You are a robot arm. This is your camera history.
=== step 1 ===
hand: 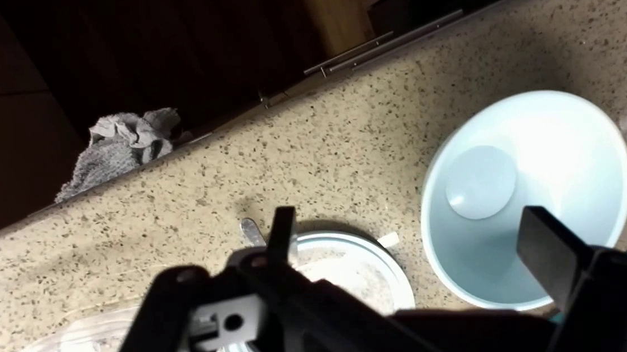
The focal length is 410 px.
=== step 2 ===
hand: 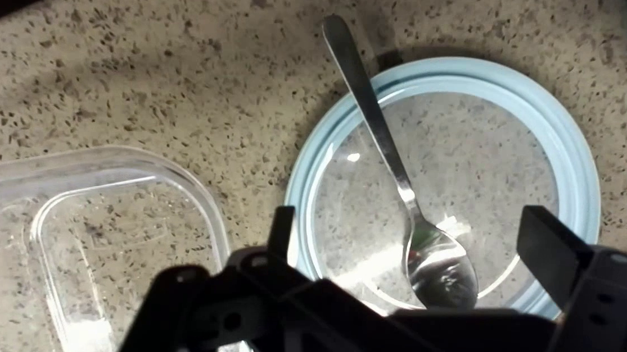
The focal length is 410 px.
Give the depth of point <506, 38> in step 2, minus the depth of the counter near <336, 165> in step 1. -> -13.8 cm
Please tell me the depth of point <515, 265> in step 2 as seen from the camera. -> 25.9 cm
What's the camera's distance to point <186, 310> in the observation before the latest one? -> 9.5 cm
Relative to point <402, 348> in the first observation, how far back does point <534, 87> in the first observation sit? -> 31.1 cm
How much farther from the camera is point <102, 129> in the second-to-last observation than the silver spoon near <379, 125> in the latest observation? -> 22.0 cm
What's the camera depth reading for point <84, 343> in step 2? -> 25.1 cm
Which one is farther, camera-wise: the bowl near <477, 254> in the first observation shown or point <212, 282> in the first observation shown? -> The bowl near <477, 254> in the first observation shown
